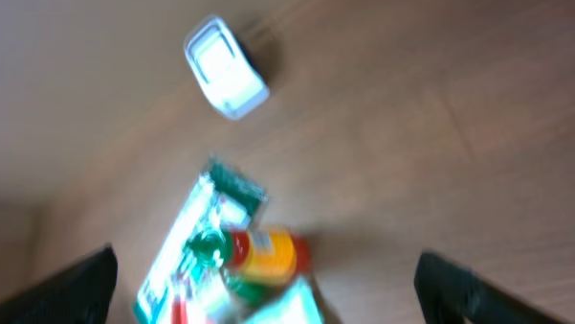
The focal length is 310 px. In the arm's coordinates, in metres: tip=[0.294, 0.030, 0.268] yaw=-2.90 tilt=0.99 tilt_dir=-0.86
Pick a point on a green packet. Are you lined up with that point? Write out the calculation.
Green packet: at (225, 200)
Where the gripper would land if lowered straight down: (428, 278)
Gap right in the image ≈ -0.266 m
Gap up in the image ≈ 0.115 m
Image right, in the arm's axes = (cos(yaw), sin(yaw)) = (cos(-2.90), sin(-2.90)) = (-0.971, -0.239)
Image up, in the arm's axes = (-sin(yaw), cos(yaw)) = (0.239, -0.971)
Move = gap right × image right + gap up × image up = -0.266 × (-0.971, -0.239) + 0.115 × (0.239, -0.971) = (0.286, -0.048) m
Target = tip + move = (0.294, 0.030) + (0.286, -0.048) = (0.580, -0.018) m
Distance to move = √(0.286² + (-0.048)²) = 0.290 m
Lined up (within 0.02 m)? 0.290 ≥ 0.02, so no
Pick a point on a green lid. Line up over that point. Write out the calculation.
Green lid: at (210, 245)
Where the gripper would land if lowered straight down: (428, 278)
Gap right in the image ≈ -0.147 m
Gap up in the image ≈ 0.026 m
Image right, in the arm's axes = (cos(yaw), sin(yaw)) = (cos(-2.90), sin(-2.90)) = (-0.971, -0.239)
Image up, in the arm's axes = (-sin(yaw), cos(yaw)) = (0.239, -0.971)
Move = gap right × image right + gap up × image up = -0.147 × (-0.971, -0.239) + 0.026 × (0.239, -0.971) = (0.149, 0.010) m
Target = tip + move = (0.294, 0.030) + (0.149, 0.010) = (0.443, 0.040) m
Distance to move = √(0.149² + 0.010²) = 0.149 m
Lined up already (within 0.02 m)? 0.149 ≥ 0.02, so no
